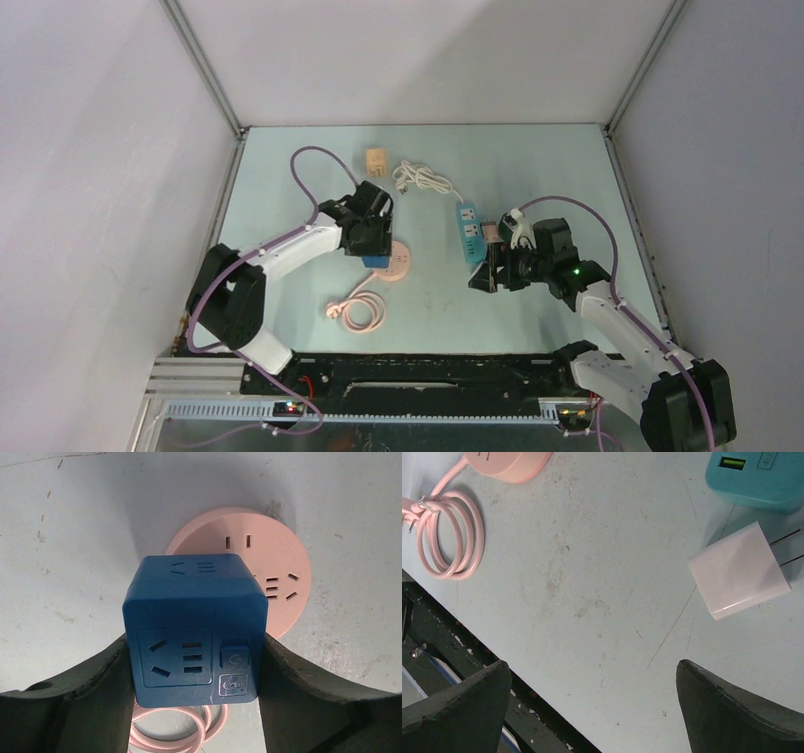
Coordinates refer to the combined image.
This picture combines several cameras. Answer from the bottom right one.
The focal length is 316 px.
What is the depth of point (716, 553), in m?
0.175
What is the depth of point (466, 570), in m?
0.345
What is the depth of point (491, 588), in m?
0.333
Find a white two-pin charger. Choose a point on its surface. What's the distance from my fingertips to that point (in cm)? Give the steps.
Where the fingertips would meet: pixel (592, 665), depth ≈ 14.9 cm
White two-pin charger: pixel (740, 571), depth ≈ 17.0 cm
Forward = object depth − fingertip depth = 17.0 − 14.9 = 2.1 cm
Right of the fingertips ≈ 8.0 cm
Down from the fingertips ≈ -4.8 cm
Distance = √(forward² + right² + down²) = √(2.1² + 8.0² + (-4.8)²) = 9.6 cm
